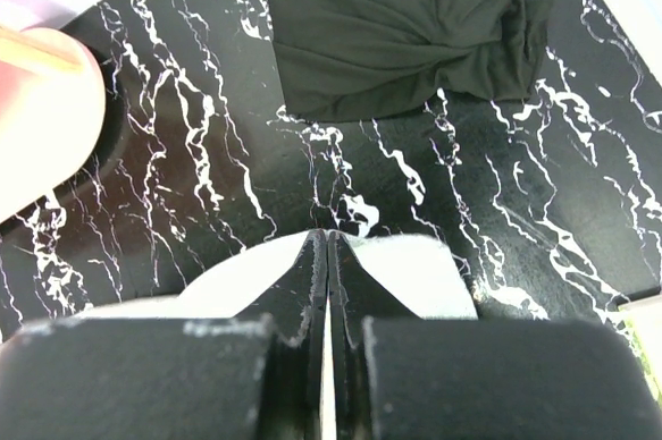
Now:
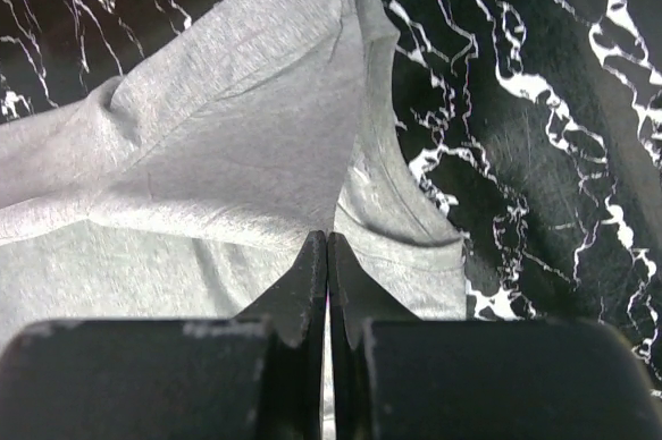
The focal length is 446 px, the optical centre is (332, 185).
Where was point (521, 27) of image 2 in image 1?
[500, 253]
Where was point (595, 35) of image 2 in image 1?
[554, 258]
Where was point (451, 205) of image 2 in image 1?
hidden
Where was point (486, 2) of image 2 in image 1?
[471, 235]
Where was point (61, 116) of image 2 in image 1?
hidden
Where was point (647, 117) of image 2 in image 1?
[607, 318]
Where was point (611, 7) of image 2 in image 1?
[561, 238]
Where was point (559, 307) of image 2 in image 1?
out of view
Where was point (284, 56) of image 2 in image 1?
hidden
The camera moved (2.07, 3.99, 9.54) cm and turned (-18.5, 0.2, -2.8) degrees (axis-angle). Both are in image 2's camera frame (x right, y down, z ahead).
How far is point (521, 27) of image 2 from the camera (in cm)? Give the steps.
Same point in image 1: (500, 253)
Lens distortion: small
With the camera's turn undone = (500, 253) rotated by (18.5, -0.2, 2.8) degrees = (498, 116)
Disparity in y = 116 - 27 = 89 px
Pixels from centre = 116 - 185 = -69 px
Depth = (focal length * move down - pixels from centre * move ahead) / disparity = (446 * 3.99 - (-69) * 9.54) / 89 = (1779.54 - (-658.26)) / 89 = 2437.8 / 89 = 27.4 cm
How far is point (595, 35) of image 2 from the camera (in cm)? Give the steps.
Same point in image 1: (554, 258)
Lens distortion: small
With the camera's turn undone = (554, 258) rotated by (18.5, -0.2, 2.8) degrees = (551, 124)
Disparity in y = 124 - 35 = 89 px
Pixels from centre = 124 - 185 = -61 px
Depth = (focal length * move down - pixels from centre * move ahead) / disparity = (446 * 3.99 - (-61) * 9.54) / 89 = (1779.54 - (-581.94)) / 89 = 2361.48 / 89 = 26.5 cm
